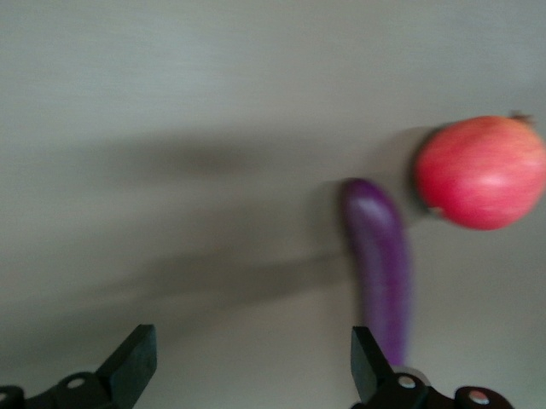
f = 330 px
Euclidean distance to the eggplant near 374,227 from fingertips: 0.112 meters
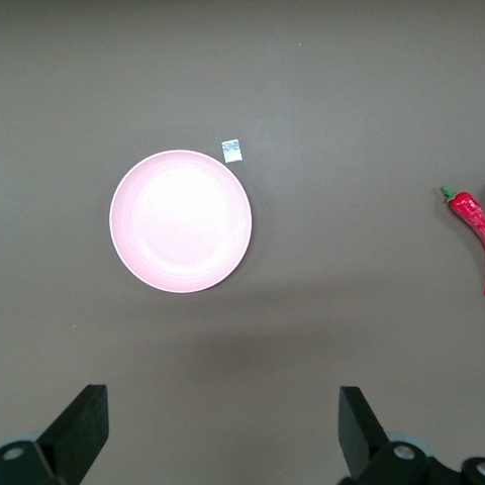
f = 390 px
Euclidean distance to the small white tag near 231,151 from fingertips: 0.440 meters
